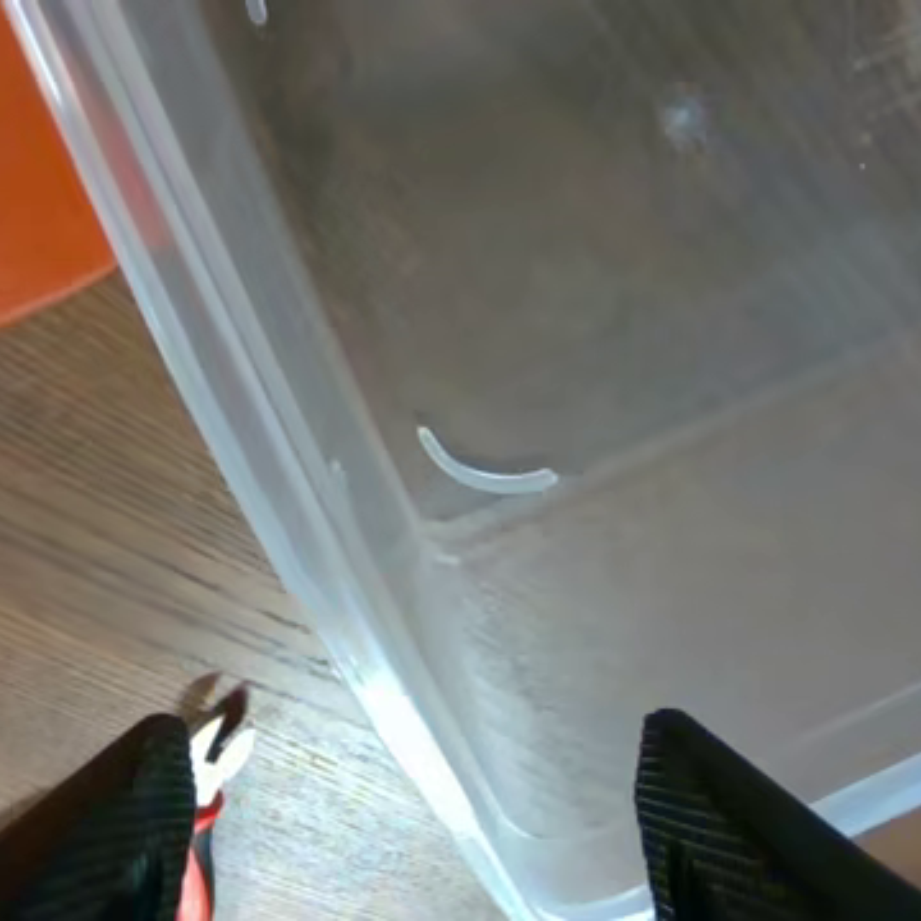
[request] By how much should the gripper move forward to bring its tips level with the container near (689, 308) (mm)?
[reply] approximately 125mm
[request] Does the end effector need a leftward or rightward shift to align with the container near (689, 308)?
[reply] right
